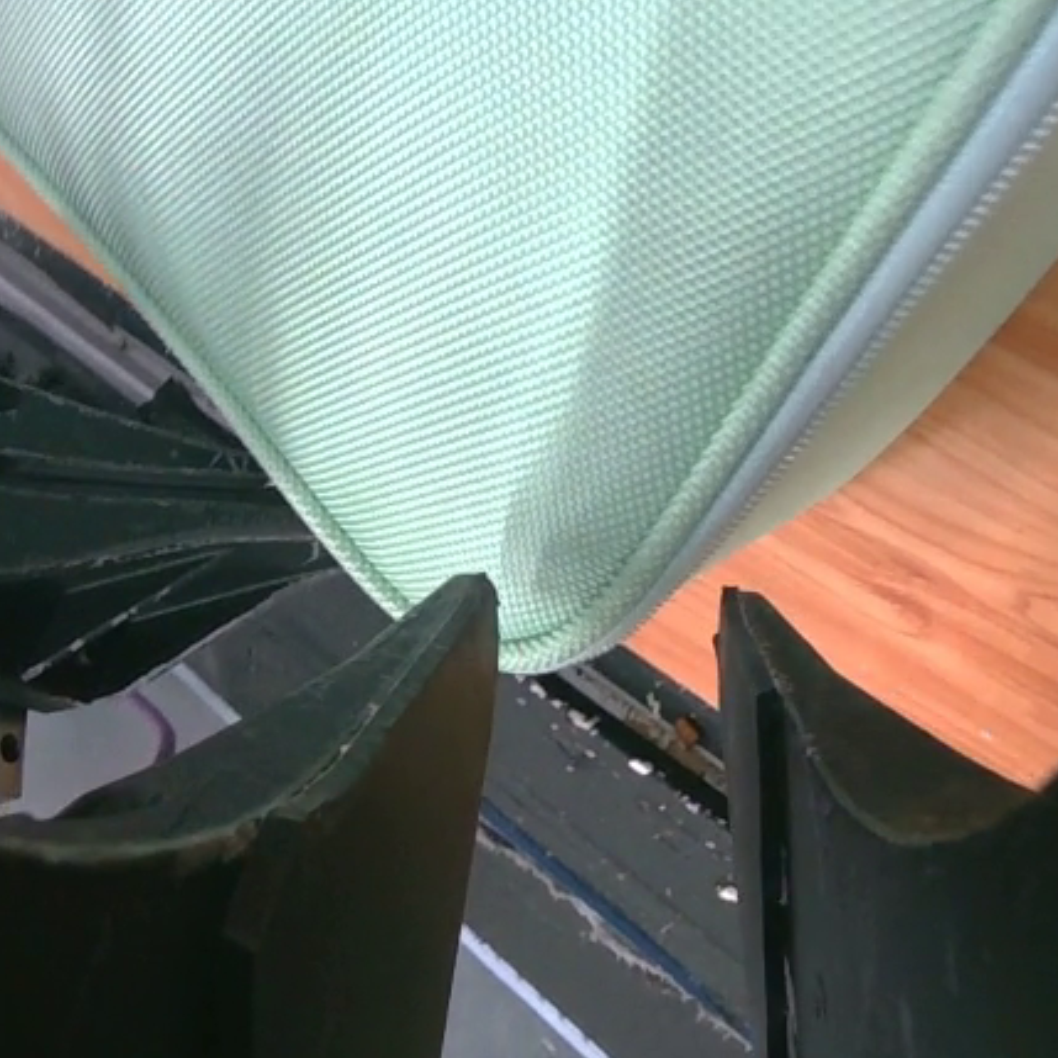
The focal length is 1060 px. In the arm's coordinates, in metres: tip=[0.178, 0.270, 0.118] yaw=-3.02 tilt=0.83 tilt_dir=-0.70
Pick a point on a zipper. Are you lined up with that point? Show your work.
Zipper: pixel (891, 321)
Where the gripper would land, going straight down: (611, 598)
Gap right in the image ≈ 0.037 m
Gap up in the image ≈ 0.042 m
Image right, in the arm's axes = (cos(yaw), sin(yaw)) = (cos(-3.02), sin(-3.02)) = (-0.993, -0.121)
Image up, in the arm's axes = (-sin(yaw), cos(yaw)) = (0.121, -0.993)
Move = gap right × image right + gap up × image up = 0.037 × (-0.993, -0.121) + 0.042 × (0.121, -0.993) = (-0.032, -0.046) m
New position = tip + move = (0.178, 0.270) + (-0.032, -0.046) = (0.146, 0.224) m
Length of the move = √((-0.032)² + (-0.046)²) = 0.056 m
Lined up (within 0.02 m)? 0.056 ≥ 0.02, so no
